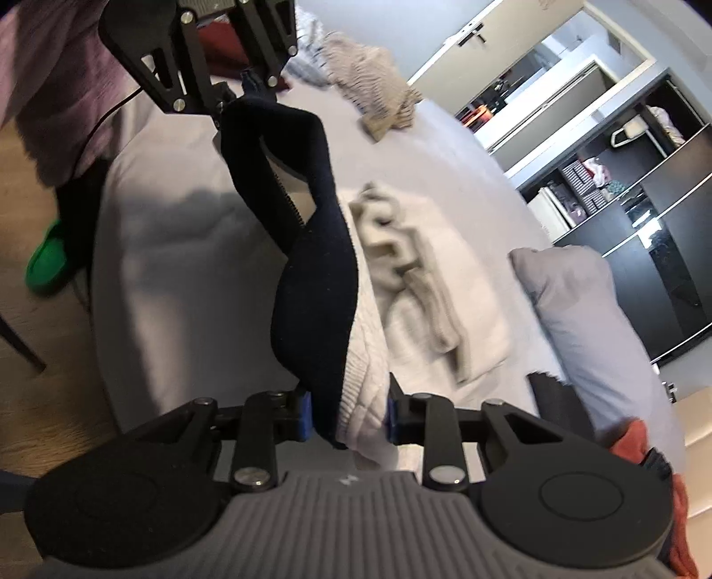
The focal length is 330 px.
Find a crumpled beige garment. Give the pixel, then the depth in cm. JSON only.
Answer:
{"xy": [414, 276], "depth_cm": 32.1}

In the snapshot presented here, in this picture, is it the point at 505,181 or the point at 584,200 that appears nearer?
the point at 505,181

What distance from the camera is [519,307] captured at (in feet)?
2.20

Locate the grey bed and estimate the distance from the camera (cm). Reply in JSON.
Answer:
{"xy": [178, 267], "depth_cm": 24.1}

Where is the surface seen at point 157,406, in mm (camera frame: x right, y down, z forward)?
(-129, 71, 189)

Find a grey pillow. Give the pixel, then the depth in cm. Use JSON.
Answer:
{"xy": [574, 303], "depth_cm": 69.7}

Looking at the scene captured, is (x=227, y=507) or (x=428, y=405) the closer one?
(x=227, y=507)

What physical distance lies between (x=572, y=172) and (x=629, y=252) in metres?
0.84

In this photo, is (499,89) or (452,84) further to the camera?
(499,89)

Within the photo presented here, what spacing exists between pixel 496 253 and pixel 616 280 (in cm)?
203.1

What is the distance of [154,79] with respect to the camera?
12.1 cm

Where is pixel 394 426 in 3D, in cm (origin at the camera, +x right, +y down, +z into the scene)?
(1.4, 3.9, 9.6)

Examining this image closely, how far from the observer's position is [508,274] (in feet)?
2.38

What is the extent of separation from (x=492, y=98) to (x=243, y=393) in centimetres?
459.7

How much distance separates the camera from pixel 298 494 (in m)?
0.05

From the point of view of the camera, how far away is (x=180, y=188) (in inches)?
10.68

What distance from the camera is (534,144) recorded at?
3.24 metres

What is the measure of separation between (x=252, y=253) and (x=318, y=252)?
0.589ft

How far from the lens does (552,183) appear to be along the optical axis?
233.9 centimetres

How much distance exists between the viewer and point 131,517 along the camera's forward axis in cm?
3.8
